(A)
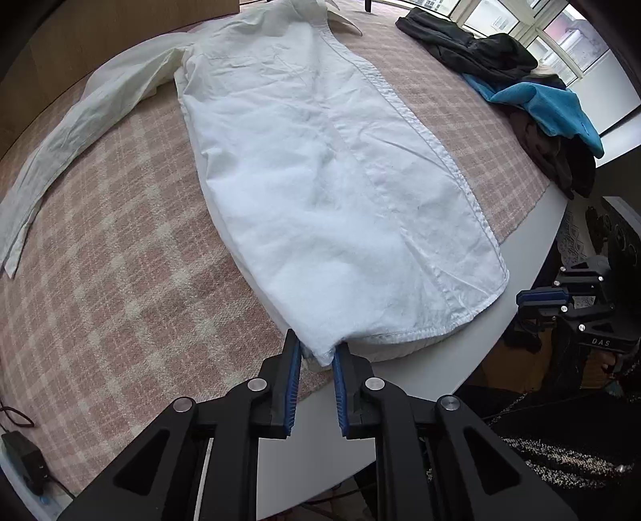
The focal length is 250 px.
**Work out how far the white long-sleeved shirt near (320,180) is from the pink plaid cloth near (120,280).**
15.5 centimeters.

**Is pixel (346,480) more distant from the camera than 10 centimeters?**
Yes.

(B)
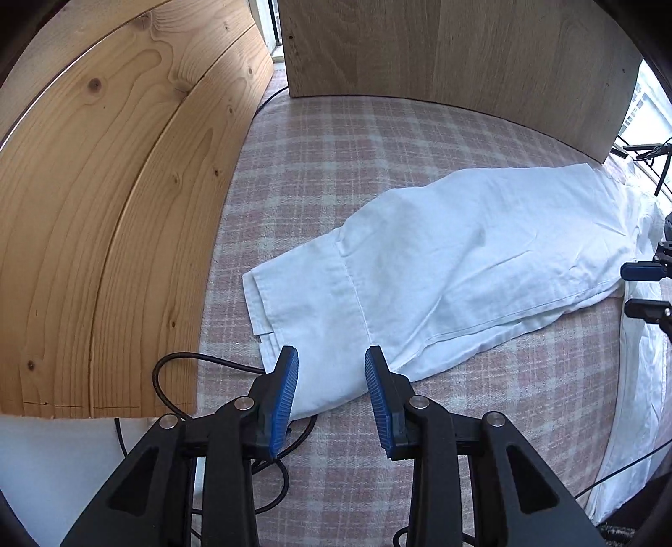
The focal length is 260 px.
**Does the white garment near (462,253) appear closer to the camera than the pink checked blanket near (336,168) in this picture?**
Yes.

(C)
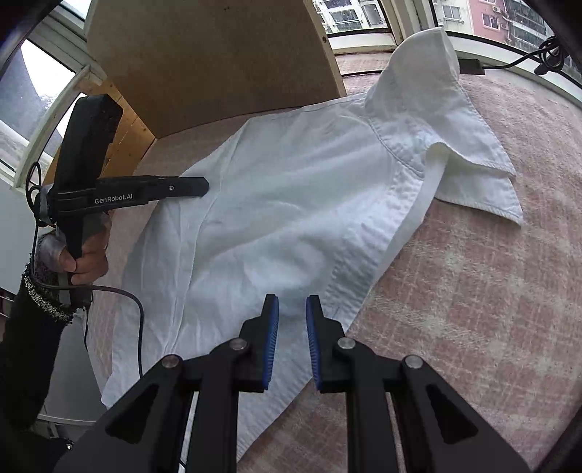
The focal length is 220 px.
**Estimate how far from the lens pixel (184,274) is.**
18.0 centimeters.

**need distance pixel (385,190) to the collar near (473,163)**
7.1 centimeters.

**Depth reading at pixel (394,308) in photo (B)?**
14.2 centimeters.

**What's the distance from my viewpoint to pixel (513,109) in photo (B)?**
21.8 centimeters.

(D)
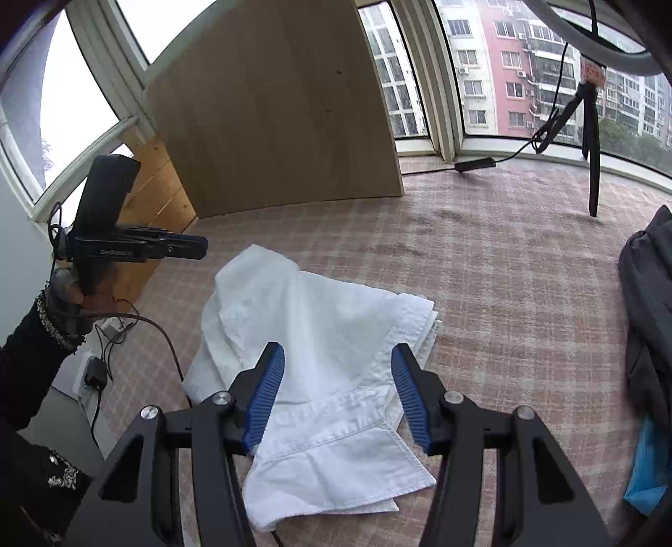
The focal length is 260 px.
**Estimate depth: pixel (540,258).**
22.6 centimeters.

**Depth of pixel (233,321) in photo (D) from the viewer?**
27.7 centimeters.

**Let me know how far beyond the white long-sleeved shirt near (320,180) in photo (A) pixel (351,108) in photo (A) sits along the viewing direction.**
3.9 centimeters.

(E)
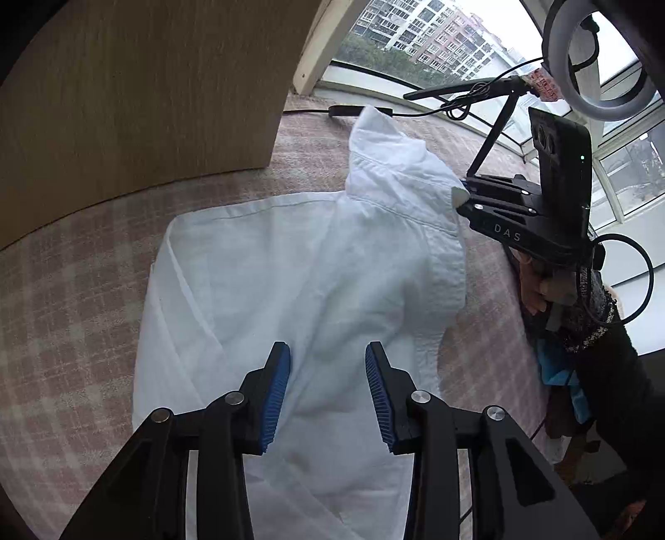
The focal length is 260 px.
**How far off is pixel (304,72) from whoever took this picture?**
20.3 centimeters.

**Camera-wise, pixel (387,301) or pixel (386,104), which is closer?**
Pixel (387,301).

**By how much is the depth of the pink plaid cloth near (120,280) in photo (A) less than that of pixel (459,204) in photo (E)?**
2.9 centimeters.

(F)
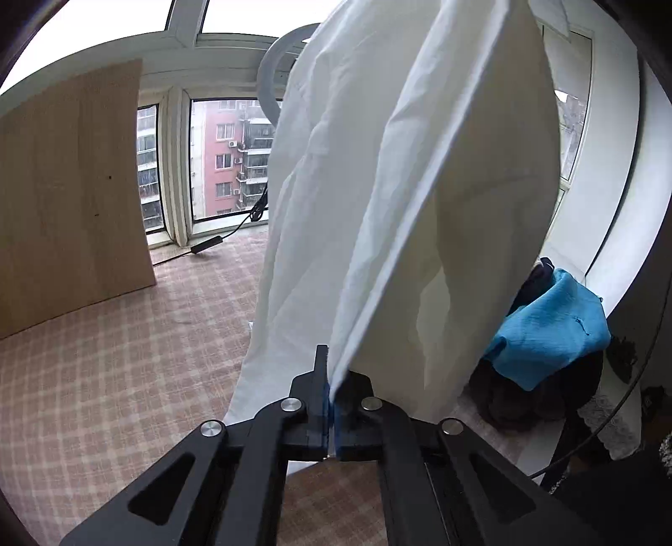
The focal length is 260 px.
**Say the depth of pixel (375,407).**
7.4 centimeters.

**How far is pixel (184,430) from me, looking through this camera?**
22.6 centimeters.

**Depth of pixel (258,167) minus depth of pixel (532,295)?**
20.7 centimeters.

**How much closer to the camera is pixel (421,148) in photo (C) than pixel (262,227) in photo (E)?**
3.2 centimeters.

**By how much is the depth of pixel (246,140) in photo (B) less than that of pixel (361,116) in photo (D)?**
8.9 centimeters.

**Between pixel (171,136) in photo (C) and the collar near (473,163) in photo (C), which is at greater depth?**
Pixel (171,136) in photo (C).

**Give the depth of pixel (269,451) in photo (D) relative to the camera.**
19.4 centimeters.

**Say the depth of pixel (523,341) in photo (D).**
18.7 centimeters.

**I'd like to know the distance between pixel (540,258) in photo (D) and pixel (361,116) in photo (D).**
28.9 centimeters.

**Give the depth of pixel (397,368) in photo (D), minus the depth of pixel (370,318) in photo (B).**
-3.5 centimeters.

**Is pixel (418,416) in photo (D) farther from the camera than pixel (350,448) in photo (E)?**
No.

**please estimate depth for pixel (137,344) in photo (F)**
29.9 centimeters.

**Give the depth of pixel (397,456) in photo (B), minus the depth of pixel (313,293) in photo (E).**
-7.9 centimeters.

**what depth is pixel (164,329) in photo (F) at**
33.4 centimeters.

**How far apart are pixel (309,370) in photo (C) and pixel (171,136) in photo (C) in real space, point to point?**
51.8 centimeters.

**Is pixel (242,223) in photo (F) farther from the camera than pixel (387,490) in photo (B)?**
Yes.

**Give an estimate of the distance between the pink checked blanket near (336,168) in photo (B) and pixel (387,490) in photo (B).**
23.0 centimeters.

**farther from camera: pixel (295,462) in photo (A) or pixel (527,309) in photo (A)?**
Pixel (527,309) in photo (A).

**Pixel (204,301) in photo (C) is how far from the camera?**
16.3 centimeters.

